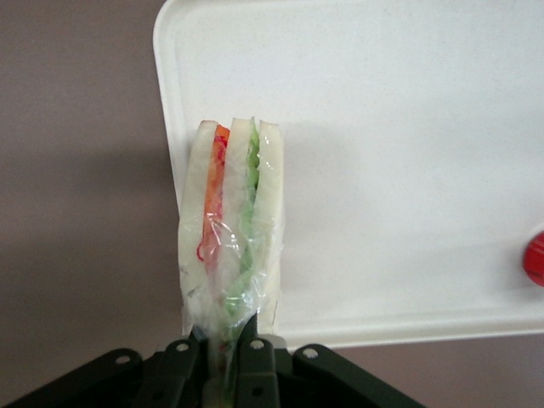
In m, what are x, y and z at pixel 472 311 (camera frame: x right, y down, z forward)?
(0.172, 0.090, 0.286)

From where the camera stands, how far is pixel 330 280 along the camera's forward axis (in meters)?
0.274

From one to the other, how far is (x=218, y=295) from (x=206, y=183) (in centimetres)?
4.6

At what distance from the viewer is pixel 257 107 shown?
0.235 metres

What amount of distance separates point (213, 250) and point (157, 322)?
19.5cm

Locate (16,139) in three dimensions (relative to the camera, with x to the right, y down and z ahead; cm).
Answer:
(-18.9, -5.0, 24.0)

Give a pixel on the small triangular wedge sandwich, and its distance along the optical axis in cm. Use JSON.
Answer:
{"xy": [231, 230], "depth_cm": 12.8}

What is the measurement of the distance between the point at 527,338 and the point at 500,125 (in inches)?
7.71

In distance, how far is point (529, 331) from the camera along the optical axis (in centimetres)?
29.1

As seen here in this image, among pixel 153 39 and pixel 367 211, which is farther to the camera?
pixel 367 211

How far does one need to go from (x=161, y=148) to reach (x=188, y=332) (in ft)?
0.510

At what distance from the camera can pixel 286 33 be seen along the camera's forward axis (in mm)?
223

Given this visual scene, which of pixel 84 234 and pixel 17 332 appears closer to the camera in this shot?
pixel 84 234

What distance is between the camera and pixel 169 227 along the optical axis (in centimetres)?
26.0

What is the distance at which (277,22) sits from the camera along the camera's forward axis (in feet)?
0.724

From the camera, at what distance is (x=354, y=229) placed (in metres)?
0.262

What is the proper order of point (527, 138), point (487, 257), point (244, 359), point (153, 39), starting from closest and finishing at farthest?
point (244, 359), point (153, 39), point (527, 138), point (487, 257)

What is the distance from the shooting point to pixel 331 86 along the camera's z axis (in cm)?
23.2
